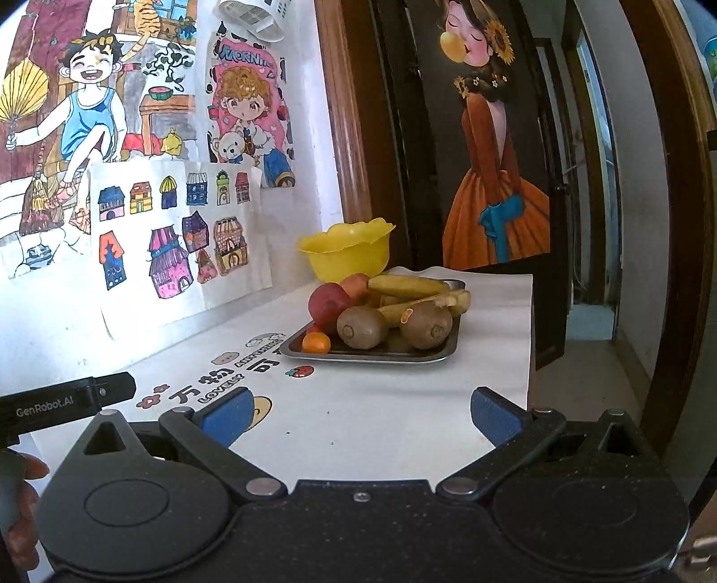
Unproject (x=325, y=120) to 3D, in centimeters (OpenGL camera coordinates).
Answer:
(-9.2, 48.1, -76.0)

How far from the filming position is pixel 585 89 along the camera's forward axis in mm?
1579

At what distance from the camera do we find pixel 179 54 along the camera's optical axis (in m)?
0.410

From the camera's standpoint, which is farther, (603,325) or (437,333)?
(603,325)

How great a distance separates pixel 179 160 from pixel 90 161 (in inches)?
6.57

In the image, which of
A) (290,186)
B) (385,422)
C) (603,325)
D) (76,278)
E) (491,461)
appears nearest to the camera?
(491,461)

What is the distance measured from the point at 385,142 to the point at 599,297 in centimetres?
212.0

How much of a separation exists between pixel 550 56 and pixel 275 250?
2574 mm

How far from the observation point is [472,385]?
0.935 feet

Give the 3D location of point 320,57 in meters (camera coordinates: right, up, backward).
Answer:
(-0.109, 0.666, -0.699)

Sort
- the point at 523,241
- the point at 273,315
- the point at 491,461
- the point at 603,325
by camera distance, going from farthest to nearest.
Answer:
the point at 603,325
the point at 523,241
the point at 273,315
the point at 491,461

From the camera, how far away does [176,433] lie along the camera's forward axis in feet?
0.231

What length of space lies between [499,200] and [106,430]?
49.49 inches

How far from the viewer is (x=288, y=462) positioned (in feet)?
0.720

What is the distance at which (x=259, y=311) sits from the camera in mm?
616

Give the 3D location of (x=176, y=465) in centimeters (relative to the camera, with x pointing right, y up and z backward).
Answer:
(-3.8, -3.2, -5.6)

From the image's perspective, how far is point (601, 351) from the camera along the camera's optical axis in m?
1.445

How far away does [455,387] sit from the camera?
28.6 centimetres

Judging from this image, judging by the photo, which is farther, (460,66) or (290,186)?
(460,66)

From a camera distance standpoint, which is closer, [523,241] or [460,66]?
[460,66]

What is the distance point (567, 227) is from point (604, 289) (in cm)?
113.6

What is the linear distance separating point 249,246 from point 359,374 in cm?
41.6

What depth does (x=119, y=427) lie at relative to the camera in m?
0.066
